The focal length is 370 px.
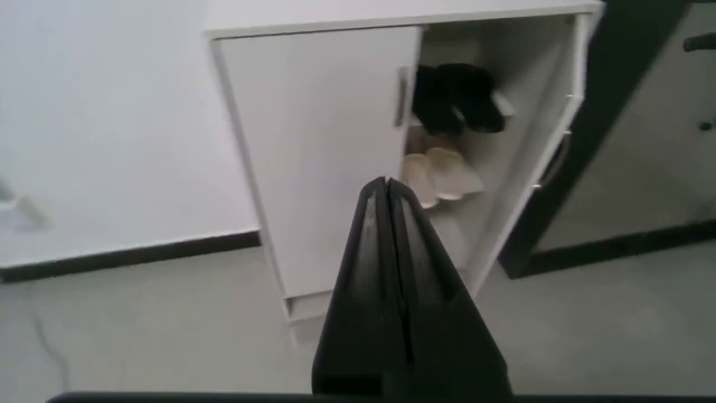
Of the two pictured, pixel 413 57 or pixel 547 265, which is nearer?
pixel 413 57

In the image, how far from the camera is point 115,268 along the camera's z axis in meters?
1.078

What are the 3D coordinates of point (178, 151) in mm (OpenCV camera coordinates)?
(-410, -122, 846)

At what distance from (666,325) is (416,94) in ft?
3.416

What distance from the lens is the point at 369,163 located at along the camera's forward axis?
60.6cm

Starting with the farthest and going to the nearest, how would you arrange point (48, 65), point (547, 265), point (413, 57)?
1. point (547, 265)
2. point (48, 65)
3. point (413, 57)

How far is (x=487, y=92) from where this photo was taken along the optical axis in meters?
0.711

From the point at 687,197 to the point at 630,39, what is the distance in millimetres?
677

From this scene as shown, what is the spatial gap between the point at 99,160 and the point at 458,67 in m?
0.803

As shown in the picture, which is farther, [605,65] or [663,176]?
[663,176]

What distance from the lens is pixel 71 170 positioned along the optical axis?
825 mm

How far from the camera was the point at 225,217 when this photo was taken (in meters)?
1.036

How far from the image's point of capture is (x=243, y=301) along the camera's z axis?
1038mm

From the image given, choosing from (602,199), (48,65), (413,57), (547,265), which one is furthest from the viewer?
(547,265)

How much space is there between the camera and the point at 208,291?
1.052 m

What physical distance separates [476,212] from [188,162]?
0.705m

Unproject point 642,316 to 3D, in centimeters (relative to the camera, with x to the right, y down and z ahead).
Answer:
(84.8, 33.1, 108.5)

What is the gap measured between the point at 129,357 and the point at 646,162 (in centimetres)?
132.7

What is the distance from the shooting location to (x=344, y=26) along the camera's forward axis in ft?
1.418

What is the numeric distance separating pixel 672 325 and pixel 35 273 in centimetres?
183.7

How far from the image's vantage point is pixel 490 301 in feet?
3.579

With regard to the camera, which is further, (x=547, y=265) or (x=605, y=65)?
(x=547, y=265)

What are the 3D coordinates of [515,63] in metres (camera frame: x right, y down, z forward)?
(0.293, -0.262, 0.681)
